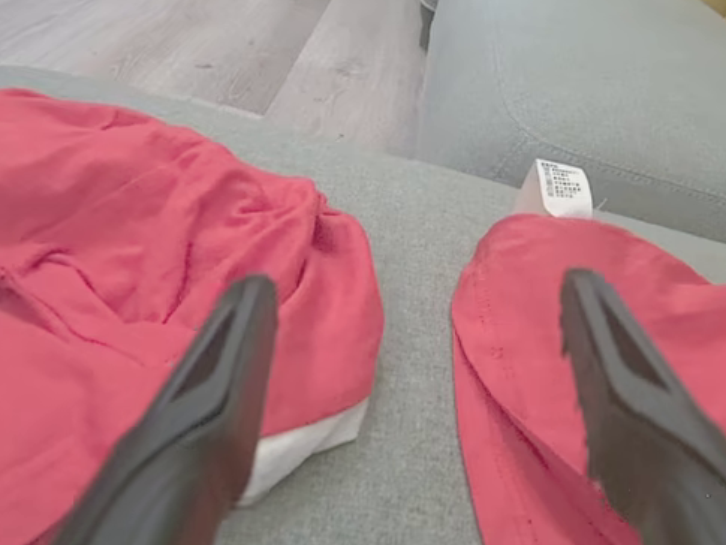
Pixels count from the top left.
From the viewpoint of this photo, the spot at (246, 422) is 8.6 cm away.
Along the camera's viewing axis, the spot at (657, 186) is 64.3 cm out.
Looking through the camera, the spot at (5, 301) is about 25.2 cm away.
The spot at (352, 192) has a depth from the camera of 39.2 cm.
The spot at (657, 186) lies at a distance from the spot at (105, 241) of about 52.0 cm.
